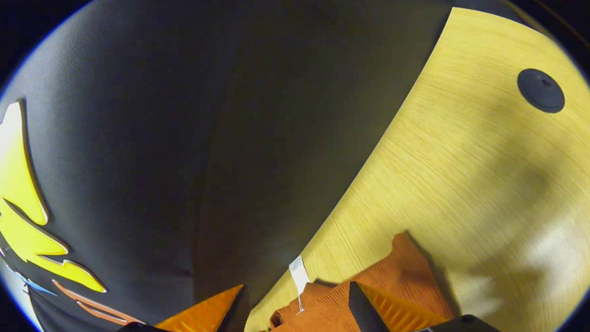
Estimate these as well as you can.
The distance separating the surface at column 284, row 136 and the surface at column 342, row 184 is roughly 0.139 metres.
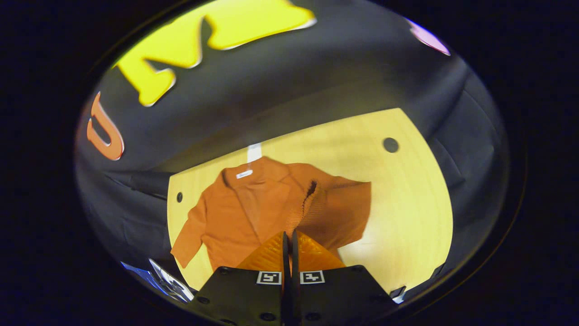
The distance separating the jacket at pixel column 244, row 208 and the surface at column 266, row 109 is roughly 0.312 metres.
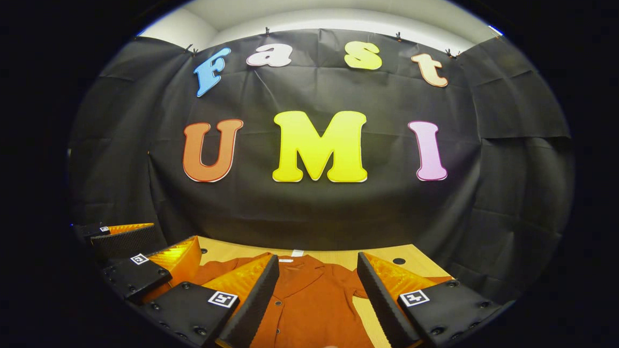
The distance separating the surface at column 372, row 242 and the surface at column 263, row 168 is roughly 0.621 metres.
